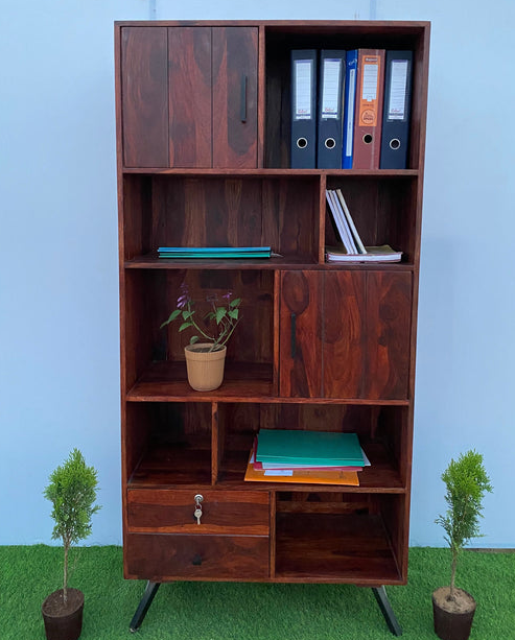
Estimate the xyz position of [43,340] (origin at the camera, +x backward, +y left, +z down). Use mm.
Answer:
(-2575, 880, 86)

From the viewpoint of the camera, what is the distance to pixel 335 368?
2052mm

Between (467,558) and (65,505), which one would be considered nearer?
(65,505)

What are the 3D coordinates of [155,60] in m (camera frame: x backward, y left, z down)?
(-1.95, 0.32, -0.81)

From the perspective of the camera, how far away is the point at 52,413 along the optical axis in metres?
2.62

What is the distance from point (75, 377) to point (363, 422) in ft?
3.89

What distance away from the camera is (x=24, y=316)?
8.40 ft

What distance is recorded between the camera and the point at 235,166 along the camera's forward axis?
199 cm

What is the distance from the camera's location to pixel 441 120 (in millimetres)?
2416

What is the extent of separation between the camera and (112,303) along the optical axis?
2534 millimetres

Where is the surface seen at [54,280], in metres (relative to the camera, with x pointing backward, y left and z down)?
(-2.54, 0.82, -0.16)

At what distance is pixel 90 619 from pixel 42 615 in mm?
167

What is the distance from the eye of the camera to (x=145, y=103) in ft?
6.46

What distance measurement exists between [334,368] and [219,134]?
83 cm

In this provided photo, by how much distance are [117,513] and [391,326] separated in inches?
57.1

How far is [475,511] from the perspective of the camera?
2080 millimetres

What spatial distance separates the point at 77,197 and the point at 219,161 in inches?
30.3

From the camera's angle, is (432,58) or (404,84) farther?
(432,58)

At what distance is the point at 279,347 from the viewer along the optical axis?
2049mm

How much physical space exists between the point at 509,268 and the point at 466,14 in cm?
98

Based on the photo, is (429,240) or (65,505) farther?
(429,240)
